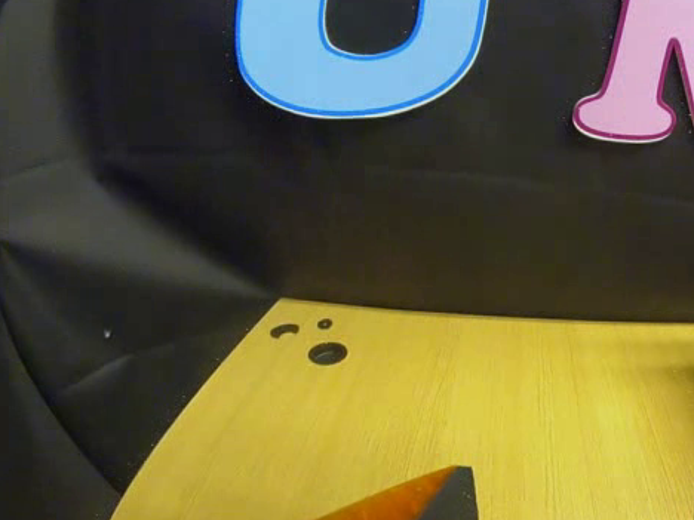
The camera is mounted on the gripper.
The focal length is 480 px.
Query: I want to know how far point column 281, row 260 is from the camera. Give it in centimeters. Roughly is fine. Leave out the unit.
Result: 69
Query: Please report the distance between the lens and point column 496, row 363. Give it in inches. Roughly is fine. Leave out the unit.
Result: 22
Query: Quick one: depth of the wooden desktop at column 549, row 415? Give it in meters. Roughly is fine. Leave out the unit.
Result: 0.45
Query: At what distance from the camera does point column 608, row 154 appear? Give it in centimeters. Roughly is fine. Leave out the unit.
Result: 44
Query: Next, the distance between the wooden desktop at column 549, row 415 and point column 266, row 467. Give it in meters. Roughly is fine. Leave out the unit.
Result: 0.31
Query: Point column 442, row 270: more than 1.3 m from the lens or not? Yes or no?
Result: no
